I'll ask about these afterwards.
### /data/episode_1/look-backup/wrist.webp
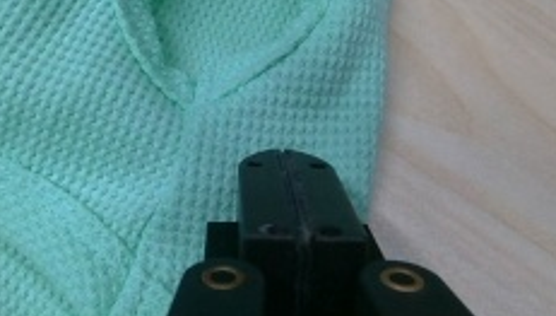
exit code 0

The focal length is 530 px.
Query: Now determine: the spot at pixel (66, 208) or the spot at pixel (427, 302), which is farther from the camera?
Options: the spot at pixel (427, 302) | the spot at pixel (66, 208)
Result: the spot at pixel (66, 208)
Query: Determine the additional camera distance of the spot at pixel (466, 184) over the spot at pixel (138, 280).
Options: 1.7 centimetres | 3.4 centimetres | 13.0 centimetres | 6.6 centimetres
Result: 3.4 centimetres
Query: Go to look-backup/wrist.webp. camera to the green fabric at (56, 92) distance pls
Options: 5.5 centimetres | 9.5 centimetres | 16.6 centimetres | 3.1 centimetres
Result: 9.5 centimetres
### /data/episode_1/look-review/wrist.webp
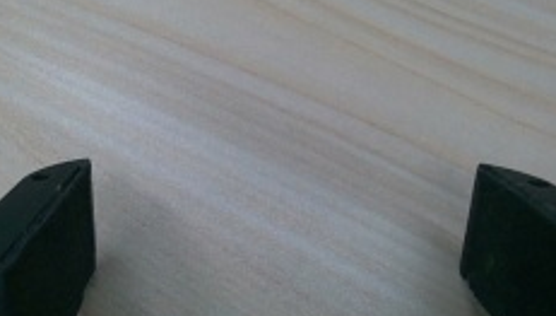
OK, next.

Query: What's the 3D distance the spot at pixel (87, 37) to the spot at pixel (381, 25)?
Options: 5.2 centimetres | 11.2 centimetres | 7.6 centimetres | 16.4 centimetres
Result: 7.6 centimetres
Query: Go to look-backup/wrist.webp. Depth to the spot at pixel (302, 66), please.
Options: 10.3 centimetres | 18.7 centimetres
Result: 10.3 centimetres
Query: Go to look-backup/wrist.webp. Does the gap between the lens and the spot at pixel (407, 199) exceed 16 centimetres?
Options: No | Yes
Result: No
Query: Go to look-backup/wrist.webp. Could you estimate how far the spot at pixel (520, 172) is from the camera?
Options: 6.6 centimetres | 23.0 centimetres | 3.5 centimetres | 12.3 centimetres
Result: 12.3 centimetres
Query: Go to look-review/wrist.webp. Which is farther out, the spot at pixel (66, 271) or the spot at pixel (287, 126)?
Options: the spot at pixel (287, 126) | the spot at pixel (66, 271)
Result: the spot at pixel (287, 126)
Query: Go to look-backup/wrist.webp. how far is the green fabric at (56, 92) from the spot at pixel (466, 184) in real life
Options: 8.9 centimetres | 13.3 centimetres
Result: 8.9 centimetres
